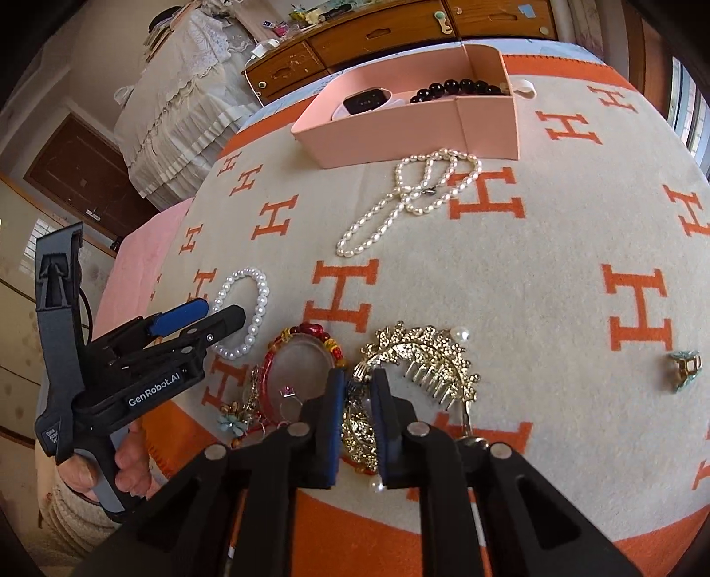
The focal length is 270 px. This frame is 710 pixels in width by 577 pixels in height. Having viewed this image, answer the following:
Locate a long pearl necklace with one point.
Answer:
[391,212]

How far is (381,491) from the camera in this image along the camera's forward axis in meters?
0.108

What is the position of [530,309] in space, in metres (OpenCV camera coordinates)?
(0.082, 0.002, 0.109)

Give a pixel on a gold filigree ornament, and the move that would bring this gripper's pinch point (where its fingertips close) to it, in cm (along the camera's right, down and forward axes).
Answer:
(357, 431), offset (0.0, 2.3, -0.9)

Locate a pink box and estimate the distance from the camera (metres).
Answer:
(400,132), 0.158 metres

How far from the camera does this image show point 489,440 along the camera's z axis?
0.097 meters

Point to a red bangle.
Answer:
[306,330]

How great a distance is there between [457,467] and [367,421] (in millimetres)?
65

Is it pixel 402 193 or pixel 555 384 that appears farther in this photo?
pixel 402 193

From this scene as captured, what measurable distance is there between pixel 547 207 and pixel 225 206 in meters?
0.330

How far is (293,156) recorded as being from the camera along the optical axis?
26.0cm

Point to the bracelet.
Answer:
[262,301]

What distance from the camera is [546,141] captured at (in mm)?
131

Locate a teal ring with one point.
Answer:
[686, 364]

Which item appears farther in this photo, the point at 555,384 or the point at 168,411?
the point at 168,411

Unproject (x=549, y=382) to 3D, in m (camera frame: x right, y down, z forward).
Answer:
(0.085, 0.034, 0.094)

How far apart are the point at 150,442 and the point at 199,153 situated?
148.6 cm

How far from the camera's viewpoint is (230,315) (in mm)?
179

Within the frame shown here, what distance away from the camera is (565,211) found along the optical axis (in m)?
0.113

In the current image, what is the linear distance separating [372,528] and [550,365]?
0.378 ft

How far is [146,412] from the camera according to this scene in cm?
10.1

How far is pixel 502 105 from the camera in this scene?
0.345 feet
